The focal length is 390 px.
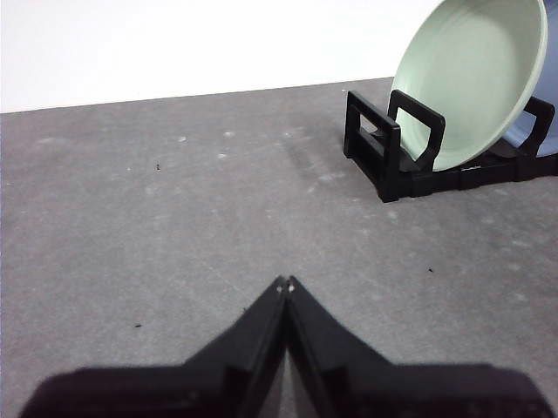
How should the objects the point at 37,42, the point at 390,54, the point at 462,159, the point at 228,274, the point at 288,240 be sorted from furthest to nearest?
the point at 390,54 > the point at 37,42 > the point at 462,159 > the point at 288,240 > the point at 228,274

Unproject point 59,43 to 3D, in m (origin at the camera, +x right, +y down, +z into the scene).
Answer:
(-0.347, -0.256, 0.610)

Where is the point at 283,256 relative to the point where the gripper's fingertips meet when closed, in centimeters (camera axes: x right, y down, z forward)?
(-0.1, 1.1, 19.0)

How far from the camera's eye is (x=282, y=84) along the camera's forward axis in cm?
72.2

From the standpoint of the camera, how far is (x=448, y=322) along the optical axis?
26.1cm

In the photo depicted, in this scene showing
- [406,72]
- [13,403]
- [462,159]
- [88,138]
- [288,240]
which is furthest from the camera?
[88,138]

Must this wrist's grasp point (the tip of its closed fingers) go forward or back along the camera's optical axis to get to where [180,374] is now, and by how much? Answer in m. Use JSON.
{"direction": "back", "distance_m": 0.077}

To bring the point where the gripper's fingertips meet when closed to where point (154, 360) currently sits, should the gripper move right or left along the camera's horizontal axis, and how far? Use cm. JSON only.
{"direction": "left", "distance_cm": 8.0}

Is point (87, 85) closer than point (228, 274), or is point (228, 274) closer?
point (228, 274)

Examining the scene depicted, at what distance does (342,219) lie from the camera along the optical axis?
364 millimetres

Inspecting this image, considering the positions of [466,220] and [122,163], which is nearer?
[466,220]

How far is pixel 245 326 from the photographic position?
9.5 centimetres

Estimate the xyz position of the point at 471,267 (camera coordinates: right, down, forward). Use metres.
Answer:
(0.142, 0.045, 0.304)

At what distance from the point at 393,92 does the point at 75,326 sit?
0.379 metres

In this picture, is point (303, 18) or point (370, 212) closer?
point (370, 212)

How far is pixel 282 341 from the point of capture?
11.7 cm

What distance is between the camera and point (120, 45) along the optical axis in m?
0.631

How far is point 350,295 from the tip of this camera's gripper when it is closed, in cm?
16.3

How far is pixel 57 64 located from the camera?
2.044 feet

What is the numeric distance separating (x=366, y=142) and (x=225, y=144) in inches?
7.35

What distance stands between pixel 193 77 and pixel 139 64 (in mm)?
87

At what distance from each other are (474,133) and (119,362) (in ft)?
1.163

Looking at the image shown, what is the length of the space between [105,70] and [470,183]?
22.44 inches

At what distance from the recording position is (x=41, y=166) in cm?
46.8

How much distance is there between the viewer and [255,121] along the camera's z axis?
580mm

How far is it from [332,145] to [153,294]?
301 millimetres

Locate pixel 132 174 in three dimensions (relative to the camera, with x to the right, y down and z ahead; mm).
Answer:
(-173, -39, 446)
